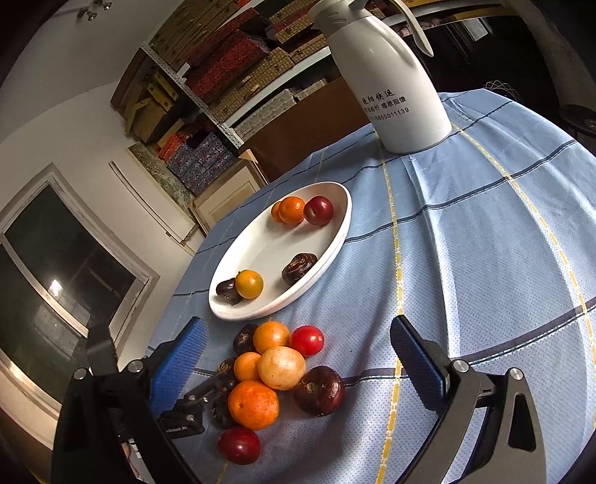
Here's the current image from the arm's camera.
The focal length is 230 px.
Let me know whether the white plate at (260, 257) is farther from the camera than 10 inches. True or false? true
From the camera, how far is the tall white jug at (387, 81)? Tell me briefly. Its depth is about 9.7 inches.
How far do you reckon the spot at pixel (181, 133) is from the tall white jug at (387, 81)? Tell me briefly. approx 62.8 inches
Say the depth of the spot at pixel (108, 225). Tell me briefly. It's roughly 41.3 inches from the lens.
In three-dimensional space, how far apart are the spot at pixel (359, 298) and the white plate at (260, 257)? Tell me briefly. 8.5 inches or so.
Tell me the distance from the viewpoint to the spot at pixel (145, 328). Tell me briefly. I'd estimate 42.7 inches.
